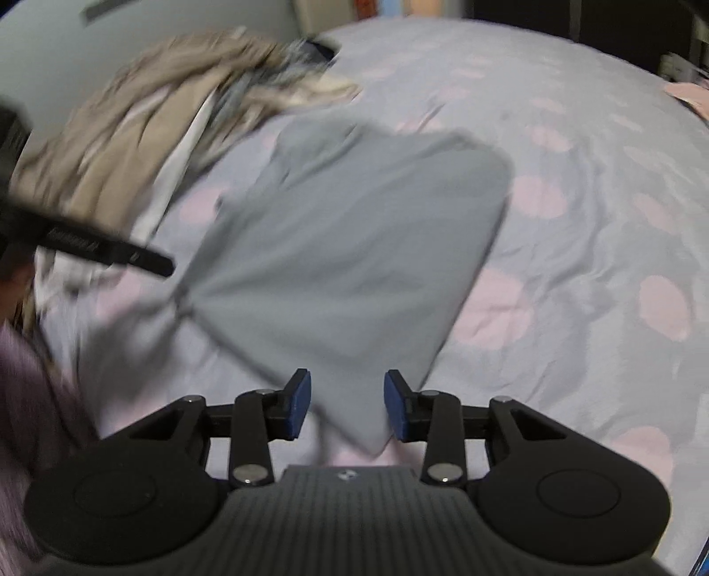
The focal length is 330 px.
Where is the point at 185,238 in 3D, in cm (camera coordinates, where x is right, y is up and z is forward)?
(-16.9, 6.1, 31.3)

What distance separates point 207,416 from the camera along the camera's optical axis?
8.3 centimetres

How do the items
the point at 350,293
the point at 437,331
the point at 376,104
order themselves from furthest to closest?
1. the point at 376,104
2. the point at 350,293
3. the point at 437,331

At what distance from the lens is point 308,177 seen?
1.058ft

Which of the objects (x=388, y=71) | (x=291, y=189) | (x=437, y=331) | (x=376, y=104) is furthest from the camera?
(x=388, y=71)

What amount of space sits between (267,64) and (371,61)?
0.320 meters

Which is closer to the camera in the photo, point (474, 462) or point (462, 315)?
point (474, 462)

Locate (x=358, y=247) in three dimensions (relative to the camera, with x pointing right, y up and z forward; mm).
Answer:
(8, 39, 261)

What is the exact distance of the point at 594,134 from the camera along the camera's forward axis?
1.130 ft

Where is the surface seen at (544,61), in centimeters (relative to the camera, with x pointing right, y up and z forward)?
(50.9, 60.9, 58.0)

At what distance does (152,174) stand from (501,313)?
14.91 inches

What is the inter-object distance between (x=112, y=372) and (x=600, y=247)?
1.450 feet

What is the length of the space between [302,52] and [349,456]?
611 millimetres

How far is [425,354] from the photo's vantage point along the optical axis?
0.662 ft

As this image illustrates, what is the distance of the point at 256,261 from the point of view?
26.9cm

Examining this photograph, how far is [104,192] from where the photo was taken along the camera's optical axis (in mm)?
285

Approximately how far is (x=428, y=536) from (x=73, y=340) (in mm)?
378

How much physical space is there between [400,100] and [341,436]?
462 millimetres

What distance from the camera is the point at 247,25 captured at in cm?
139.7

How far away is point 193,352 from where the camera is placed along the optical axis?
23.2 cm

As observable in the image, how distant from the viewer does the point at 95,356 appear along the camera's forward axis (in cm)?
24.5

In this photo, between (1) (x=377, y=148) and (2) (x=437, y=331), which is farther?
(1) (x=377, y=148)
